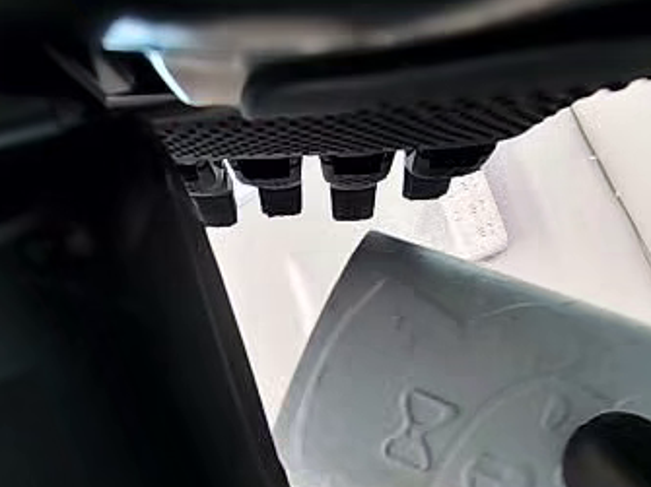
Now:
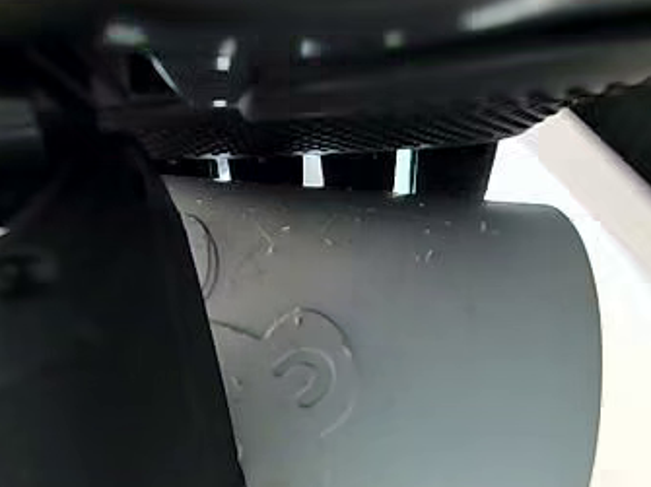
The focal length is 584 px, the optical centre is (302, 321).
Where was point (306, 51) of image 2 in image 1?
on the gripper
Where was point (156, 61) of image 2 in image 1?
on the gripper
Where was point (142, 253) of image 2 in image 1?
on the gripper
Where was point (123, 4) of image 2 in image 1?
on the gripper
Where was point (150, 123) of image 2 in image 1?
on the gripper
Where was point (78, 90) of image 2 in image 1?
on the gripper
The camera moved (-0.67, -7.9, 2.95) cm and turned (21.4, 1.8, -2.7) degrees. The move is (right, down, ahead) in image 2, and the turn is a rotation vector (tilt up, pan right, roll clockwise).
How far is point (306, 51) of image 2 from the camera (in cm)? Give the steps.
In image 1: it moves with the camera, so can't triangulate
Depth by eye ≈ 4.9 cm
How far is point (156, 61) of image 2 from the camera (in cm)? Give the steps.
In image 1: it moves with the camera, so can't triangulate
Depth by eye ≈ 5.1 cm
